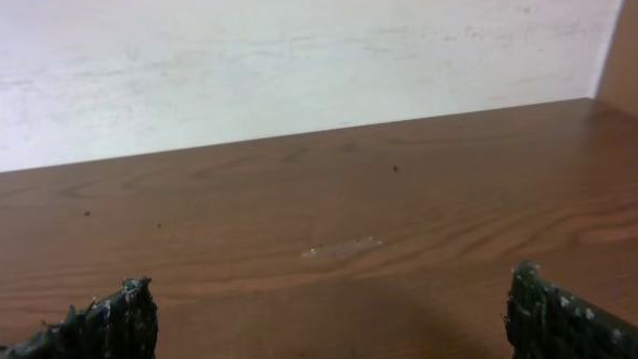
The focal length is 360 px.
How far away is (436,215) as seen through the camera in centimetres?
39.3

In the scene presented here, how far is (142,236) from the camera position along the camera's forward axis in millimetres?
417

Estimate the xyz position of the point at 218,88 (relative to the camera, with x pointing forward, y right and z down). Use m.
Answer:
(0.575, -0.162, -0.146)

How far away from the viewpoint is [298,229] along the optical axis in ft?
1.303

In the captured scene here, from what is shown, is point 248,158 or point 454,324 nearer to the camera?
point 454,324

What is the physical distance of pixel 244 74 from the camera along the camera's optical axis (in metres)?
0.568

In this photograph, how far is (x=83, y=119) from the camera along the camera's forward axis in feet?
1.897

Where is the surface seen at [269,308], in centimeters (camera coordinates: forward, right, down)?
(30.8, -4.3, 11.3)

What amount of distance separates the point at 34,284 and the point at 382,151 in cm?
45.4

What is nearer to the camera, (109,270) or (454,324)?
(454,324)

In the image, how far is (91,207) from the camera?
482 millimetres

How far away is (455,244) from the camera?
1.151ft

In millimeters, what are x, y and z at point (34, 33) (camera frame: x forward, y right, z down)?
(512, -408, -209)

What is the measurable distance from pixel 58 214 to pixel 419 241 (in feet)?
1.537

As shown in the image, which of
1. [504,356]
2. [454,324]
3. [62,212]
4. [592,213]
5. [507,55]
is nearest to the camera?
[504,356]

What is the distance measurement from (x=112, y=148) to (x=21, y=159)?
153 mm

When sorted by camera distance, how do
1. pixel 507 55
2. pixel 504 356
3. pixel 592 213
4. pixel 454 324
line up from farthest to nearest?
1. pixel 507 55
2. pixel 592 213
3. pixel 454 324
4. pixel 504 356

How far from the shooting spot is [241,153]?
0.584m

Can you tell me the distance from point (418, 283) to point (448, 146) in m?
0.282

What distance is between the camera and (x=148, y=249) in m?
0.395

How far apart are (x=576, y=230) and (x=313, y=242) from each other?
0.267m

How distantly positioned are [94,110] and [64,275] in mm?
308

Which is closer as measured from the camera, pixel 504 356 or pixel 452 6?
pixel 504 356
